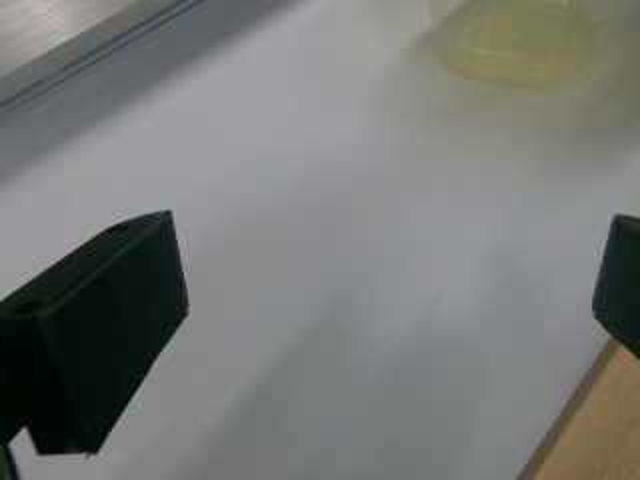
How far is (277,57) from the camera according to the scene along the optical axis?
0.21 m

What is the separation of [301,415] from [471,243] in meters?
0.08

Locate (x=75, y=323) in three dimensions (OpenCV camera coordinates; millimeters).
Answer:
(-35, 12, 65)

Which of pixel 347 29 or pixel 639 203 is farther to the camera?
pixel 347 29

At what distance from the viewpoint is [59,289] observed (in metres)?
0.07

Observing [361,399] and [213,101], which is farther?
[213,101]

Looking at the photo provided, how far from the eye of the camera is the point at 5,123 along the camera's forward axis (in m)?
0.21

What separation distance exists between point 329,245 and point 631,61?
156 mm

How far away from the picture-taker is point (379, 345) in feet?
0.42

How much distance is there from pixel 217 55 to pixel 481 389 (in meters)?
0.19

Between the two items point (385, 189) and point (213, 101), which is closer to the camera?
point (385, 189)

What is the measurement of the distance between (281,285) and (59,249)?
86 millimetres

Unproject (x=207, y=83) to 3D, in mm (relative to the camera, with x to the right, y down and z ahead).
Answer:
(-52, -73, 205)

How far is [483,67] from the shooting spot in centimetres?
18.6

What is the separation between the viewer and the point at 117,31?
0.718 ft

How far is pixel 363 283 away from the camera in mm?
141

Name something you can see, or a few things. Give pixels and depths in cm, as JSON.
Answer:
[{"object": "round container", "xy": [521, 41], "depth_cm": 19.1}]

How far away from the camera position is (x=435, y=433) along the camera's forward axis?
0.11 m
